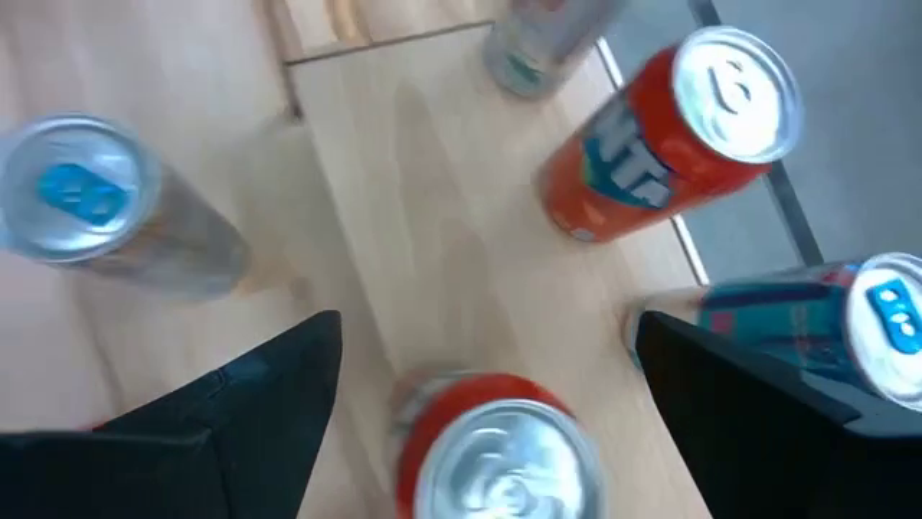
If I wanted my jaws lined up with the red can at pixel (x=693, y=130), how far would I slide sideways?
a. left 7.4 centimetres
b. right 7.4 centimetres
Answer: b
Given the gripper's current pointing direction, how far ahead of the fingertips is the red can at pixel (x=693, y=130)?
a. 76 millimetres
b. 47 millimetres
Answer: a
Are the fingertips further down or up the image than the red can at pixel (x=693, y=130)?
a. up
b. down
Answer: b
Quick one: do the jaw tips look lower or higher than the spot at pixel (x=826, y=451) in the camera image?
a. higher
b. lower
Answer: a
